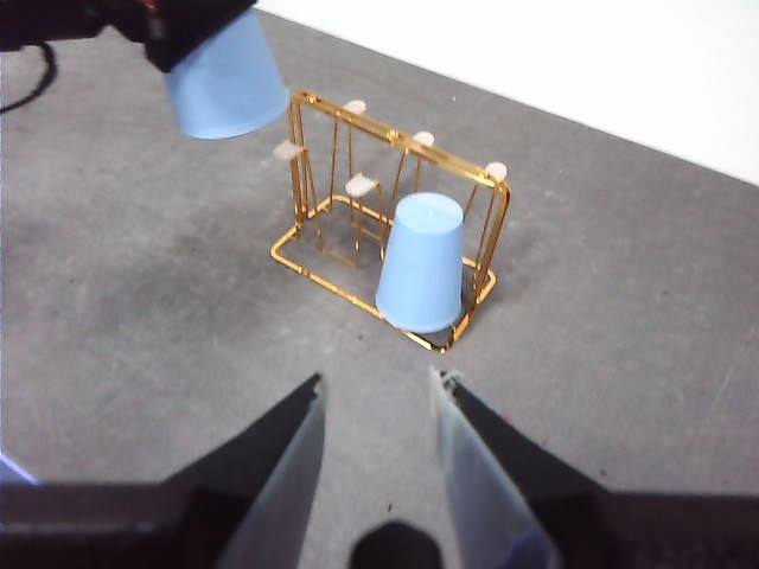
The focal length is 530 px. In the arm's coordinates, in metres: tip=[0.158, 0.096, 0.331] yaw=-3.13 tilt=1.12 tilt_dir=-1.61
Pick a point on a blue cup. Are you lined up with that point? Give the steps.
Blue cup: pixel (418, 299)
Going straight down, the gripper lands: below the picture
Offset right in the picture: about 0.052 m
Offset up in the picture: about 0.233 m
Picture right, in the arm's axes = (cos(yaw), sin(yaw)) = (cos(-3.13), sin(-3.13)) = (-1.000, -0.012)
Picture up, in the arm's axes = (-sin(yaw), cos(yaw)) = (0.012, -1.000)
Move = offset right * picture right + offset up * picture up = 0.052 * (-1.000, -0.012) + 0.233 * (0.012, -1.000) = (-0.049, -0.234) m
Goal = tip + move = (0.158, 0.096) + (-0.049, -0.234) = (0.109, -0.138) m
Length of the move = sqrt((-0.049)^2 + (-0.234)^2) = 0.239 m
Lined up (within 0.02 m)? 0.239 >= 0.02, so no
